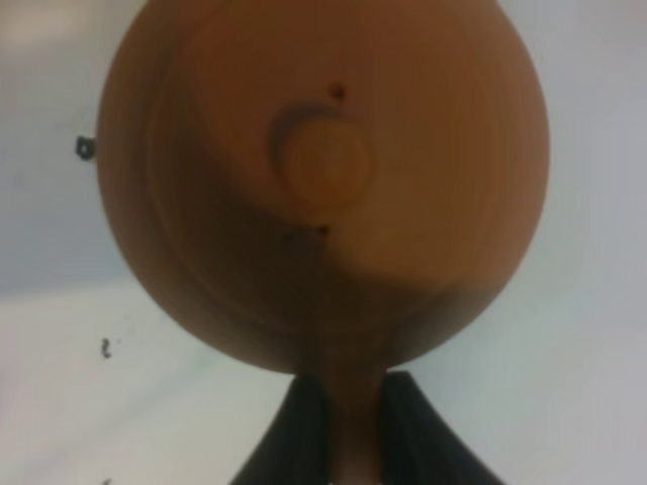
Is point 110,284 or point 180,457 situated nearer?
point 110,284

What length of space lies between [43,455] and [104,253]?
0.078m

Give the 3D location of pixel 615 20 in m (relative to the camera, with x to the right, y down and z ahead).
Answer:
(0.116, -0.090, 0.250)

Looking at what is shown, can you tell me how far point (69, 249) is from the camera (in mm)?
191

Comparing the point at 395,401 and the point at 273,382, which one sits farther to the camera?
the point at 273,382

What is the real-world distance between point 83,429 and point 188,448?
6.9 cm

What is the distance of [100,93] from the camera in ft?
0.579

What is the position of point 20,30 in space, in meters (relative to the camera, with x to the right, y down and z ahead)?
(-0.076, -0.053, 0.154)

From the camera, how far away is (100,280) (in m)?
0.206

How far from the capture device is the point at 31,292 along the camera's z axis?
0.187 meters

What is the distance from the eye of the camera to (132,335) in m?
0.228

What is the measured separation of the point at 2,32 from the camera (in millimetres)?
151

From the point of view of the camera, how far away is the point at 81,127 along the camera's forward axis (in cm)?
17.7

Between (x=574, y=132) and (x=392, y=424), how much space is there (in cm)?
20.5

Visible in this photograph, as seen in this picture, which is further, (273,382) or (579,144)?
(273,382)

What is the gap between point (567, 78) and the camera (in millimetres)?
252

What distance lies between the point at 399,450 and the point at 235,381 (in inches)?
8.29
